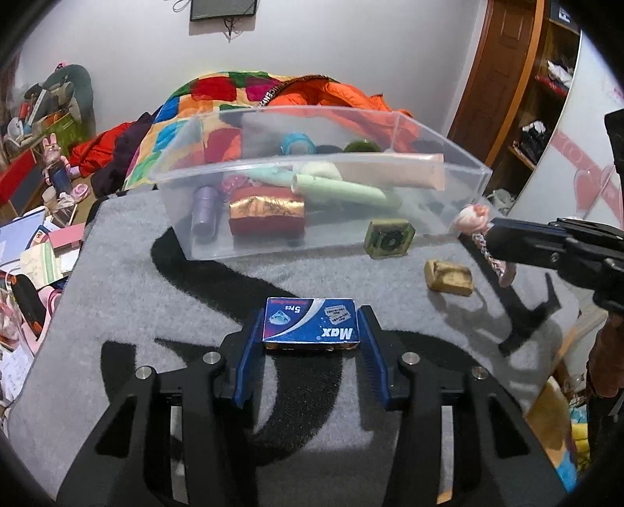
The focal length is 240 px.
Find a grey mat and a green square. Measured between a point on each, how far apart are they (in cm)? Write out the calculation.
Grey mat: pixel (129, 296), depth ~ 12.9 cm
Green square: pixel (389, 239), depth ~ 17.4 cm
Difference in the image plane ~ 19.0 cm
Depth difference = 17.4 - 12.9 = 4.5 cm
Total distance = sqrt(difference in the image plane**2 + depth difference**2) = sqrt(19.0**2 + 4.5**2) = 19.5 cm
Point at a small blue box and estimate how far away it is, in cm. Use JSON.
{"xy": [311, 325], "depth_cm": 11.8}
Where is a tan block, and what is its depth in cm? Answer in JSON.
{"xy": [449, 276], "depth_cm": 15.7}
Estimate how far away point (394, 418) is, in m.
0.10
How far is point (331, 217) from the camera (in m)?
0.16
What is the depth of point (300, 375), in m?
0.11
